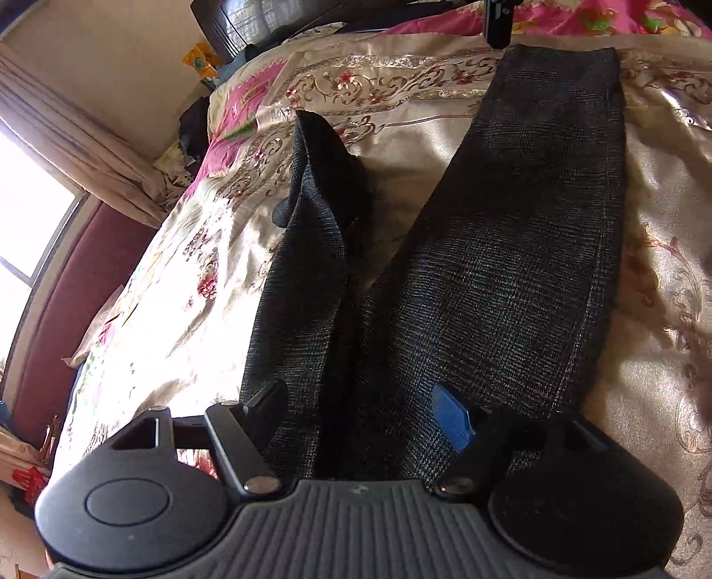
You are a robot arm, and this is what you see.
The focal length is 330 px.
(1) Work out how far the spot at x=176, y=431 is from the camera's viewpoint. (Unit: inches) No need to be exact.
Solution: 3 inches.
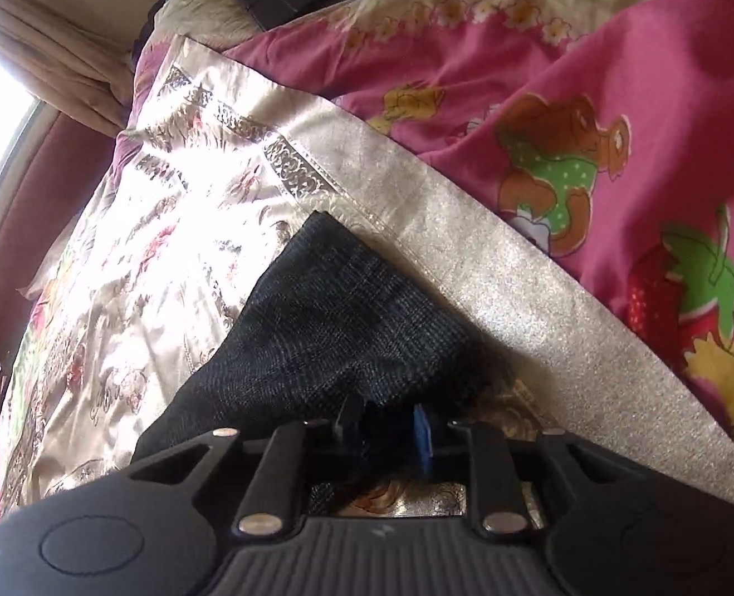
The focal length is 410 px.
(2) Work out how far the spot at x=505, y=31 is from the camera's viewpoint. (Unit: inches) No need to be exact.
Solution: 8 inches.
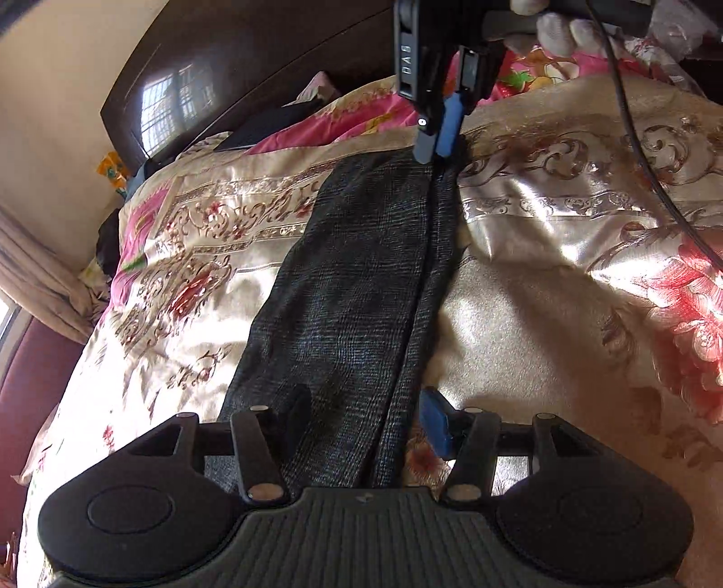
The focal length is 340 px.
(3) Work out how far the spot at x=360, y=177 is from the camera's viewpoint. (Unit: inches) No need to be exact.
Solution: 12 inches.
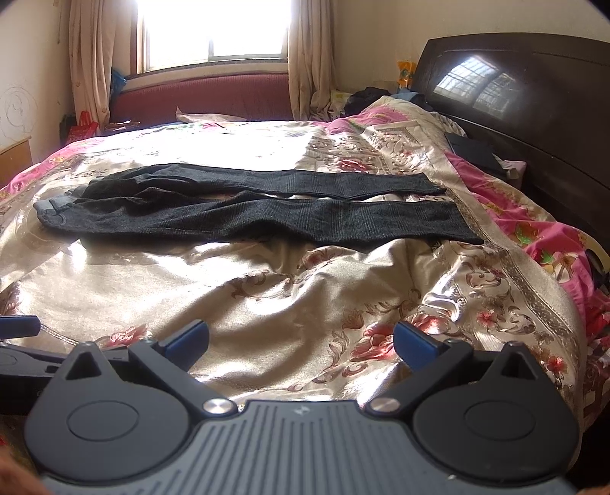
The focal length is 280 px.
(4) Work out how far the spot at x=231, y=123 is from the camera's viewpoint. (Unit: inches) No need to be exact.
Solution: 47 inches.
